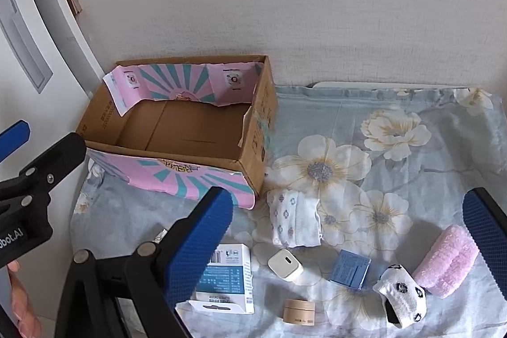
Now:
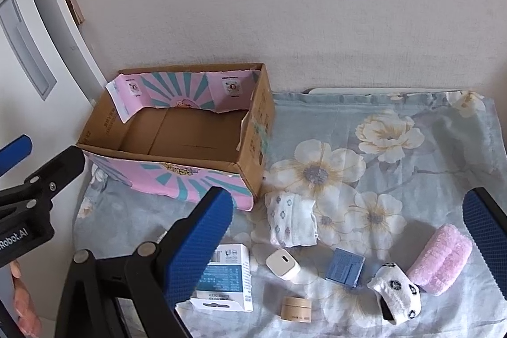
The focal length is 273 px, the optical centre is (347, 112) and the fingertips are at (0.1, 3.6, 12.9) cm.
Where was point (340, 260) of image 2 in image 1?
[345, 262]
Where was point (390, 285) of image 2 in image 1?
[396, 288]
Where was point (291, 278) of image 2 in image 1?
[294, 279]
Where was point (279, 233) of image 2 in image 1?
[281, 233]
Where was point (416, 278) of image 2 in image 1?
[422, 280]
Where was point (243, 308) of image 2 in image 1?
[244, 311]
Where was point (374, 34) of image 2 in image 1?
[382, 27]
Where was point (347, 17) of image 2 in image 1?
[355, 8]
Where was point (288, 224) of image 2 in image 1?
[291, 224]
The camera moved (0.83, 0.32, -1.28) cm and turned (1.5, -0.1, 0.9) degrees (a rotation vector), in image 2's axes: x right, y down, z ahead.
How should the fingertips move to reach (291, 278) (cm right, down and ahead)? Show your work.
Same point in image 1: (294, 279)
Lens distortion: large, but it mostly cancels out here
Without the rotation = (294, 279) rotated by (-1.5, 0.1, -0.9) degrees = (296, 290)
Shift in y = 290 - 278 = 12 px
Pixels from centre = 290 - 112 = 178 px
Depth = (focal length * move down - pixels from centre * move ahead) / shift = (273 * 0.32 - 178 * (-1.28)) / 12 = (87.36 - (-227.84)) / 12 = 315.2 / 12 = 26.3 cm
Right of the camera ~ -6.3 cm
Down from the camera ~ 18.8 cm
Offset = (right, down, depth) - fingertips = (-6.3, 18.8, 26.3) - (0.1, 3.6, 12.9) = (-6.4, 15.2, 13.4) cm
Between the fingers? no
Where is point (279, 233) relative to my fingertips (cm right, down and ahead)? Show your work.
Same point in image 1: (281, 233)
Lens distortion: too large to triangulate
Estimated depth ~ 27.8 cm
Right of the camera ~ -7.6 cm
Down from the camera ~ 13.5 cm
Offset = (right, down, depth) - fingertips = (-7.6, 13.5, 27.8) - (0.1, 3.6, 12.9) = (-7.7, 9.9, 14.9) cm
Between the fingers? no
